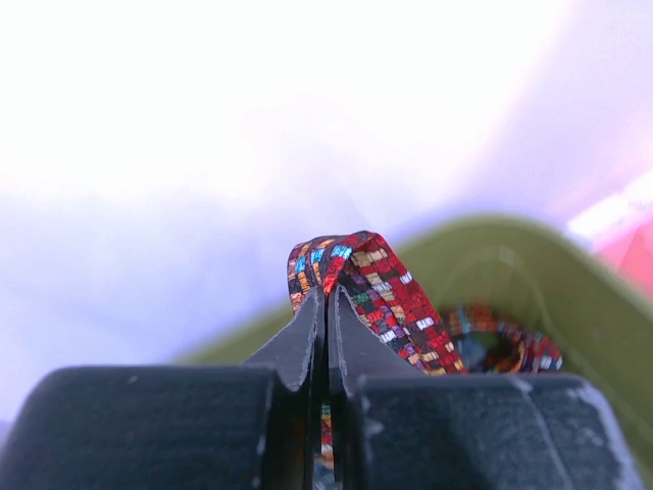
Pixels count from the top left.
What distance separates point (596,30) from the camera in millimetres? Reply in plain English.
Somewhere near 277 mm.
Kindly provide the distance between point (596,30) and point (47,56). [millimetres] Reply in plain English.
approx 329 mm
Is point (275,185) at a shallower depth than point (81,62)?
no
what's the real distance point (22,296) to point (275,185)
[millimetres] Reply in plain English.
Approximately 148 mm.
